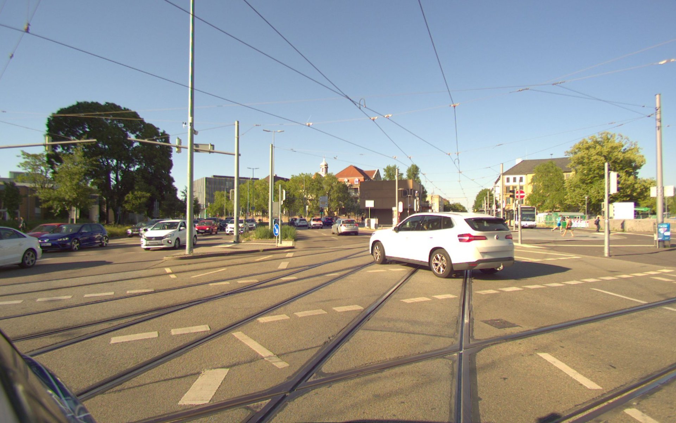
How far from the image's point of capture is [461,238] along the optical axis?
329 inches

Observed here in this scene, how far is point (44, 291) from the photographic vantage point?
757cm

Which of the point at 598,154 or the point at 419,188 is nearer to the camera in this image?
the point at 419,188

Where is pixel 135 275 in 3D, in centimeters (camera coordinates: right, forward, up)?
(-550, 979, -176)

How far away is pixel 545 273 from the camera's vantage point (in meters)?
9.92

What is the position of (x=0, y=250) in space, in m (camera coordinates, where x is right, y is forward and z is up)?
(-9.97, 10.56, -1.16)

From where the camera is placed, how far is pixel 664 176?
1781 cm

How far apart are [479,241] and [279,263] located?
273 inches

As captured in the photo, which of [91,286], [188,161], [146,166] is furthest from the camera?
[146,166]

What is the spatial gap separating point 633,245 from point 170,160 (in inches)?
2407

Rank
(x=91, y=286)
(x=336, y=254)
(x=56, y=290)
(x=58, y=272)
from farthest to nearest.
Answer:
1. (x=336, y=254)
2. (x=58, y=272)
3. (x=91, y=286)
4. (x=56, y=290)

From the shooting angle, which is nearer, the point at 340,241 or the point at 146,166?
the point at 340,241

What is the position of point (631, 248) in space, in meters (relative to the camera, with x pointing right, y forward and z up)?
(16.48, 19.38, -2.03)

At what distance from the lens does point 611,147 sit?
250 feet

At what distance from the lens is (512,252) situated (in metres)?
7.81

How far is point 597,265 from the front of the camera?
11.7 m

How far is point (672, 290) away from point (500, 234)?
3.83 metres

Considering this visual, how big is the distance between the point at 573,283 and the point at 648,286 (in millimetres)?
1507

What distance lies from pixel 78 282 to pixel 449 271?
904 centimetres

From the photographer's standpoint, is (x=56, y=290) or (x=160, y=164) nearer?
(x=56, y=290)

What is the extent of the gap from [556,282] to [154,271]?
36.3ft

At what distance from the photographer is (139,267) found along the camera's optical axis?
11420mm

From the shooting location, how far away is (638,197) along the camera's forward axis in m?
78.7
